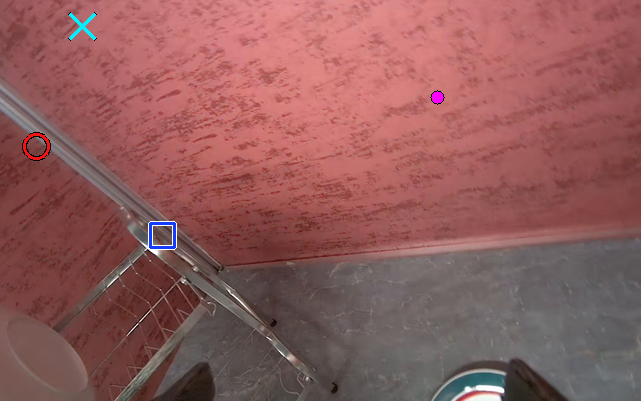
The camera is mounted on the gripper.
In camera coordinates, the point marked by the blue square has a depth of 88 cm.
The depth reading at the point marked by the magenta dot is 41 cm.
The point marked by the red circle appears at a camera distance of 72 cm.
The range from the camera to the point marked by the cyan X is 51 cm.
